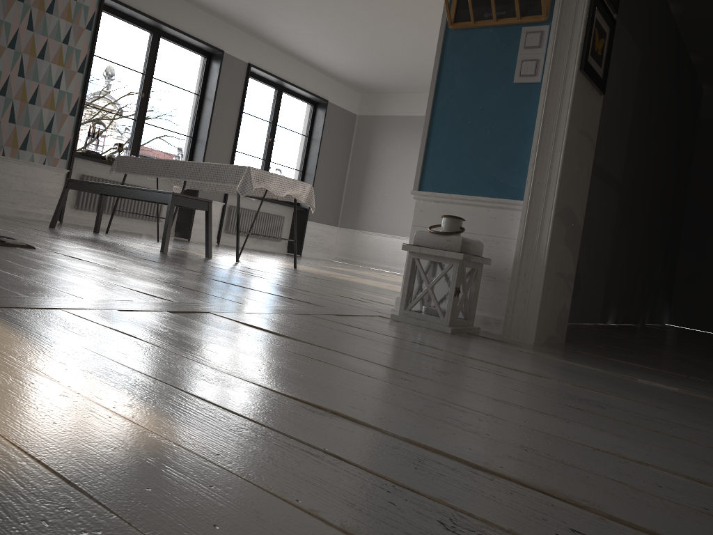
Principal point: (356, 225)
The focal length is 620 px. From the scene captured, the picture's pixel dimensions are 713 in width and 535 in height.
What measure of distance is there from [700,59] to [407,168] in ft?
15.0

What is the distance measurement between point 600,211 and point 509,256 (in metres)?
2.34

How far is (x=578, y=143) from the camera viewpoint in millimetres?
2724

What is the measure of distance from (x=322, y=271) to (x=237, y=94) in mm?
3795

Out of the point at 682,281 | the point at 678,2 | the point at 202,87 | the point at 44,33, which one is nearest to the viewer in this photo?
the point at 678,2

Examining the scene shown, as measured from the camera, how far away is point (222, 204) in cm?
868

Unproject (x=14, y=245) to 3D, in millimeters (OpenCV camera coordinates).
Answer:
(-1653, 98, 2981)

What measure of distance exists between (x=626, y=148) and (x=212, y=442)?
198 inches

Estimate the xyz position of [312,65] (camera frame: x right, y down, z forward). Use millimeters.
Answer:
(-683, -2513, 9663)

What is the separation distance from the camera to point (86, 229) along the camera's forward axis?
6.34 m

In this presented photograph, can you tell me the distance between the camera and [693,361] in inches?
120

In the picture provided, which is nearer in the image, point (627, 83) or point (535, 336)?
point (535, 336)

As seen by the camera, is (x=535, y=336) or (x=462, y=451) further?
(x=535, y=336)

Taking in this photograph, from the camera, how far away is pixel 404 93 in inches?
411

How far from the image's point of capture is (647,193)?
5.92 meters

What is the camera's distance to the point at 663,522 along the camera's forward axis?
0.75 m

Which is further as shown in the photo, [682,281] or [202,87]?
[202,87]

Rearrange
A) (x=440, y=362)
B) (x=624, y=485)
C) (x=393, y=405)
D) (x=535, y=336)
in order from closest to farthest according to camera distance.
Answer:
(x=624, y=485)
(x=393, y=405)
(x=440, y=362)
(x=535, y=336)

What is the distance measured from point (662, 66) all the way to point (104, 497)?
6333mm

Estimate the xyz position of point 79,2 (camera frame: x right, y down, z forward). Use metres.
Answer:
(-3.04, -2.45, 6.76)

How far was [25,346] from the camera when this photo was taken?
109cm

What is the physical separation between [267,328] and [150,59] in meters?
6.86

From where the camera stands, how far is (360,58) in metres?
8.94
